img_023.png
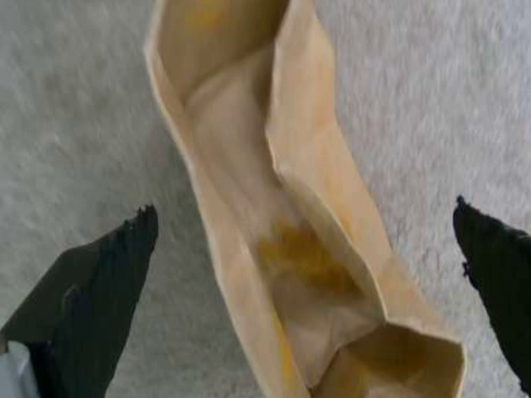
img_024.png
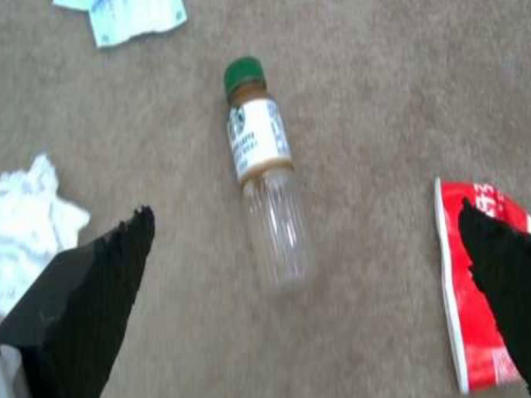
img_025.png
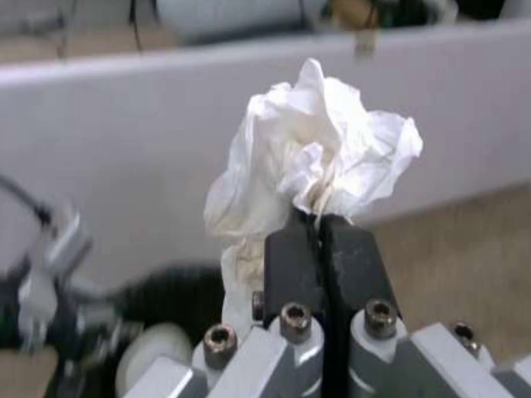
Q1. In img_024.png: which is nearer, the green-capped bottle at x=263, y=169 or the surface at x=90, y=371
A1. the surface at x=90, y=371

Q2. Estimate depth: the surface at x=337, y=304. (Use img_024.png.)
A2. ~0.355 m

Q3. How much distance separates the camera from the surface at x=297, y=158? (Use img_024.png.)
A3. ~0.389 m

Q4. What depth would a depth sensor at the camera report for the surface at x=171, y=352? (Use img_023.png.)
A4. ~0.184 m

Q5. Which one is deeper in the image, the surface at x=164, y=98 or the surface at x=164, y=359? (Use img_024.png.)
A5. the surface at x=164, y=98

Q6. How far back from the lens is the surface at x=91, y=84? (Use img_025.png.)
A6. ~0.615 m

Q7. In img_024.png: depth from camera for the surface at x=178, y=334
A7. ~0.323 m

